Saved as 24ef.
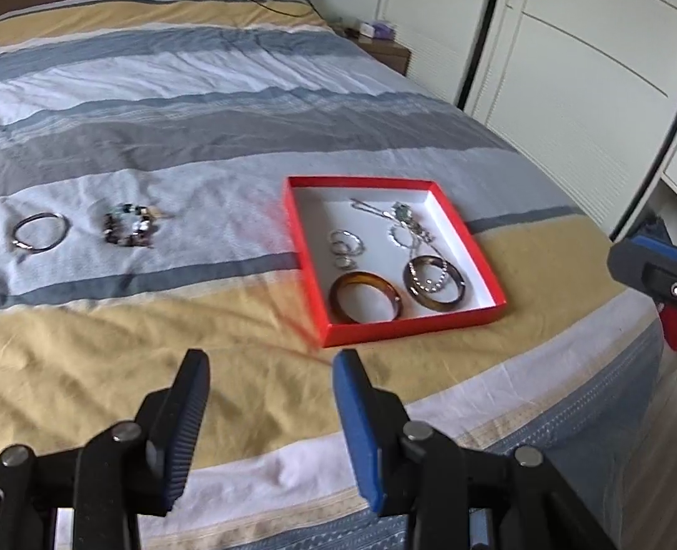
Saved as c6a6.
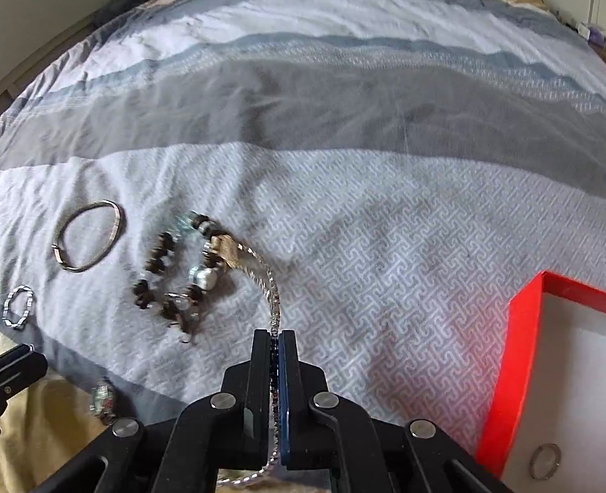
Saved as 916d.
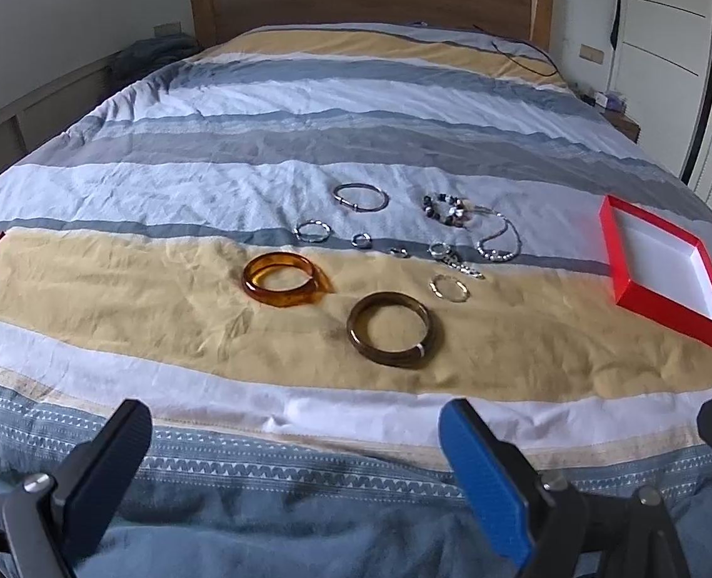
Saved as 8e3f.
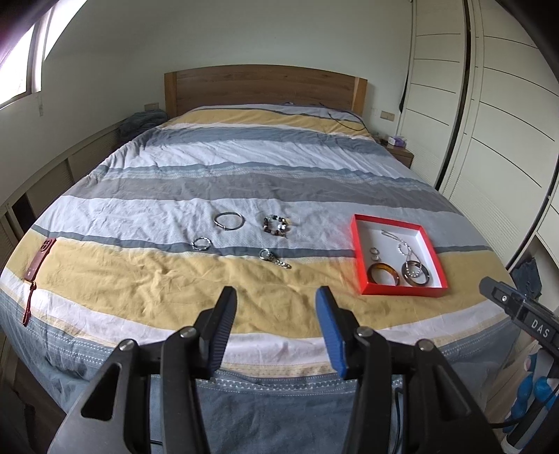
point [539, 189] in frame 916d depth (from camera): 0.535 meters
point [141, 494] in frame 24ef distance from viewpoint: 0.059 meters
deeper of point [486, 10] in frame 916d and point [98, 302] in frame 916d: point [486, 10] in frame 916d
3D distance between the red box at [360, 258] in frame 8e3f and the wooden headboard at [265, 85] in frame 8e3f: 1.760 meters
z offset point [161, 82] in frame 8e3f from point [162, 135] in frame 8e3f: 0.267 meters
